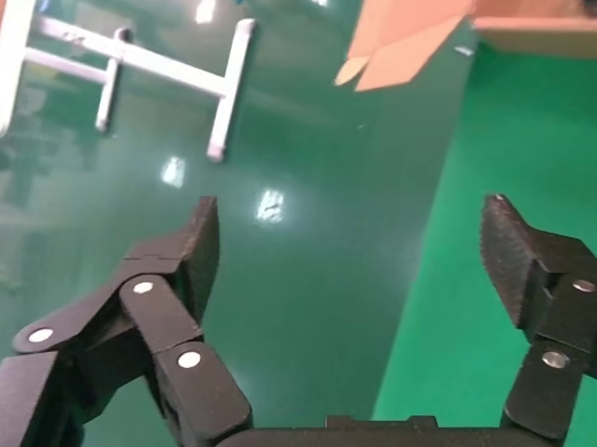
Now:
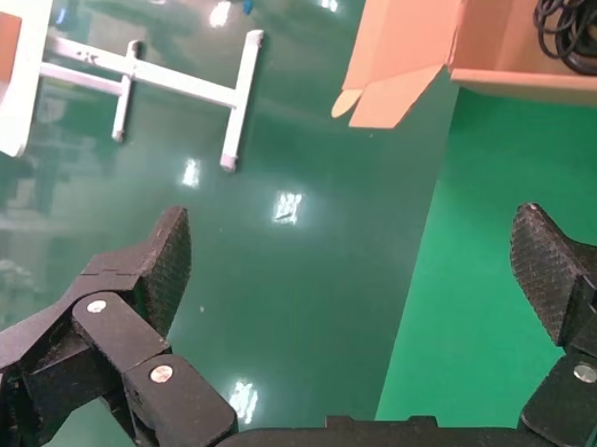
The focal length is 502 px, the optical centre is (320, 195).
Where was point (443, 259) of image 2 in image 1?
[450, 237]
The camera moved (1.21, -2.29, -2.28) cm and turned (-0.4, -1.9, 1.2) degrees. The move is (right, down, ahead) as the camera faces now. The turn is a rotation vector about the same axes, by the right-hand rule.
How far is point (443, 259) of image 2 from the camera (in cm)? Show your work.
Match in image 1: (450, 237)
Lens distortion: small
With the camera's turn undone = (450, 237) rotated by (0.4, 1.9, -1.2) degrees = (469, 231)
Disparity in y = 231 - 259 = -28 px
Pixels from centre = 231 - 195 = 36 px
Depth = (focal length * move down - pixels from centre * move ahead) / disparity = (502 * (-2.29) - 36 * (-2.28)) / (-28) = (-1149.58 - (-82.08)) / (-28) = -1067.5 / (-28) = 38.1 cm
